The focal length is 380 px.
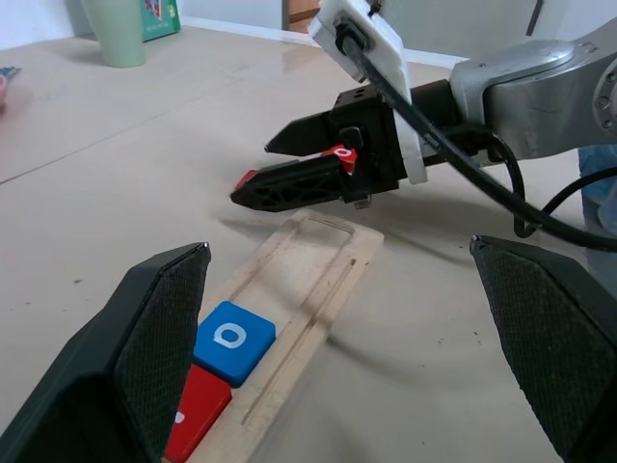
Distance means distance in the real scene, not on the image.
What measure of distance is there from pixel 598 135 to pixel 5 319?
0.309m

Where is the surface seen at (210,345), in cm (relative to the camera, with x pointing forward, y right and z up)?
(16.6, -4.3, -5.0)

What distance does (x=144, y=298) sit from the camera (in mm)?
68

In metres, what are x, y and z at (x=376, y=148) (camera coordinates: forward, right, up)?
(0.220, 0.040, 0.050)

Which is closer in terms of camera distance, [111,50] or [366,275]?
[366,275]

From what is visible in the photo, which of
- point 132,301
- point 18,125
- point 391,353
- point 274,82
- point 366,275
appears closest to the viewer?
point 132,301

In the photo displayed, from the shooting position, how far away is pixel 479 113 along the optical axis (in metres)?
0.204

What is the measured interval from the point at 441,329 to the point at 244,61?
19.75 inches

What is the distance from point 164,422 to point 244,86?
0.455m

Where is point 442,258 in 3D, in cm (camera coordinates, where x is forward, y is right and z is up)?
(23.4, 8.4, -1.6)

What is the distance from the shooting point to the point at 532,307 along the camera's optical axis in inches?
2.97

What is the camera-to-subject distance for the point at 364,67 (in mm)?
161

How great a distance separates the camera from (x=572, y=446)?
6.5cm

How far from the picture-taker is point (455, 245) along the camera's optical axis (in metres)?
0.244

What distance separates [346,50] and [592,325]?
6.05 inches

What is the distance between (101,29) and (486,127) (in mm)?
499

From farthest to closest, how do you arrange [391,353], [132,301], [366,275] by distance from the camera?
[366,275], [391,353], [132,301]

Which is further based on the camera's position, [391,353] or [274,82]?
[274,82]

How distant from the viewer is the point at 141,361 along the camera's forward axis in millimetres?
63

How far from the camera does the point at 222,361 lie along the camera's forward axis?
0.161 meters

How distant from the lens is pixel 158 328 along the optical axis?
0.229ft

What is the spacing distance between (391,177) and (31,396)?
206 mm

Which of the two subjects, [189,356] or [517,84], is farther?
[517,84]
